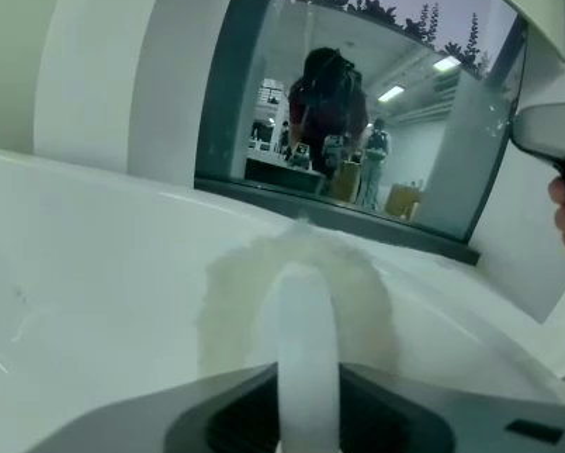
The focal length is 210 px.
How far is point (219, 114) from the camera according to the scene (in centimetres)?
59.5

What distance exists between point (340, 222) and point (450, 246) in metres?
0.344

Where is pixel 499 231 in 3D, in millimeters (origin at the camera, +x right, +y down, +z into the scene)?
(617, -9, 432)

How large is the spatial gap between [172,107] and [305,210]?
1.089 ft

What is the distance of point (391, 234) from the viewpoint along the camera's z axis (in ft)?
1.632

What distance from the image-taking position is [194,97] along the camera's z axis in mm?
341

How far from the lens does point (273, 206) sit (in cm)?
50.0

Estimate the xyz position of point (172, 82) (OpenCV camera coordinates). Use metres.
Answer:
(-0.159, -0.207, 0.267)

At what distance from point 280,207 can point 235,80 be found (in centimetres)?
40.4

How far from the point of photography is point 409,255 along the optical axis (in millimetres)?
451

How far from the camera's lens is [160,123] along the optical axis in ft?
0.904

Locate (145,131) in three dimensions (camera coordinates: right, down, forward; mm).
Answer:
(-176, -125, 248)

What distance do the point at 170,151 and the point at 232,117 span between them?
1.165 feet

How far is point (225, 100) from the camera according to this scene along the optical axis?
582mm

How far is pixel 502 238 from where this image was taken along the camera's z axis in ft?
1.371

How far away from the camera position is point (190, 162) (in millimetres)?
393
